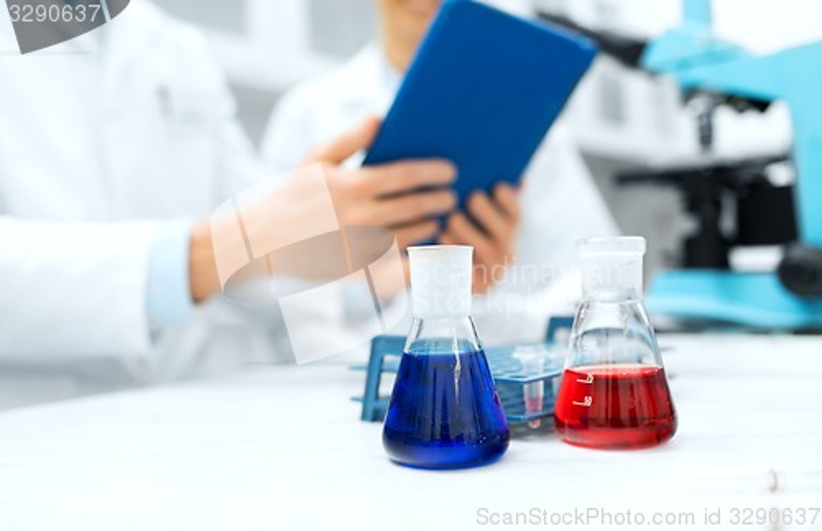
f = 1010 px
Out of the point at (46, 193) and the erlenmeyer flask with blue liquid near (444, 374), which is closer in? The erlenmeyer flask with blue liquid near (444, 374) is the nearer one.
Determine whether the erlenmeyer flask with red liquid near (614, 357) is positioned at a distance of less than 20cm from the camera. Answer yes or no. No.
please estimate depth for the point at (346, 252)
Round it. Estimated at 78cm.
Depth of the point at (288, 216) from the viewer? Round it. Looks like 75cm.
